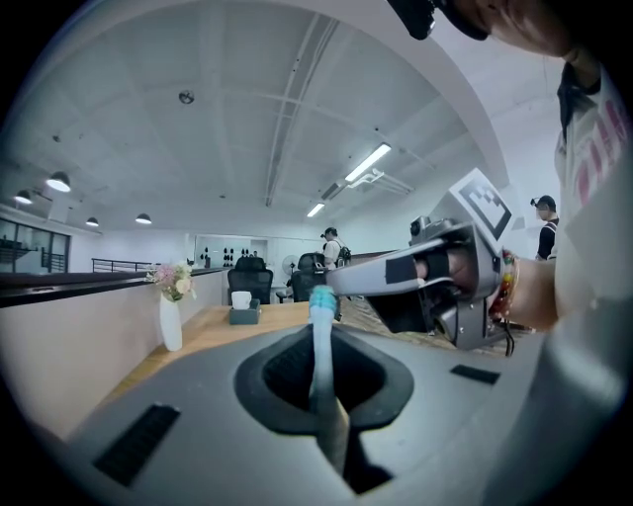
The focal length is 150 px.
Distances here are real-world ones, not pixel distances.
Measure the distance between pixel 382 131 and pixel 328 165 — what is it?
1470mm

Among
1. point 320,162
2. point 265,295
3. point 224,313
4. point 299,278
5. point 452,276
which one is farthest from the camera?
point 320,162

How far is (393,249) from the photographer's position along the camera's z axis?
3559mm

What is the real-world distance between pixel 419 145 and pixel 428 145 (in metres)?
0.182

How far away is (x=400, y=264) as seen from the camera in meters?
0.103

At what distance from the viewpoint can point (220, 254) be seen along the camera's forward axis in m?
4.838

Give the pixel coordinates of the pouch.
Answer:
(321,340)

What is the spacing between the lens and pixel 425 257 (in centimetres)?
10.3

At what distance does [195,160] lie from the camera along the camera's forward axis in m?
2.707

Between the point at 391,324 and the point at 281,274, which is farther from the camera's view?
the point at 281,274

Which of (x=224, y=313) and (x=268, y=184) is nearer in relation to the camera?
(x=224, y=313)

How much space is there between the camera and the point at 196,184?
370.1cm

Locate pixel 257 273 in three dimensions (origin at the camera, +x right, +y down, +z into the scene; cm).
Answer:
(-68.5, 26.6, 163.1)

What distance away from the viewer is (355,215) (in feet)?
15.884

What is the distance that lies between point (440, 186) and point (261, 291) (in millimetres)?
3729

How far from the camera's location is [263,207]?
522.2cm

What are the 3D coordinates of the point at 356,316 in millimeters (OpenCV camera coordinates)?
(785, 1338, 2784)

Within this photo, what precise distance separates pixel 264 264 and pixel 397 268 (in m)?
1.713
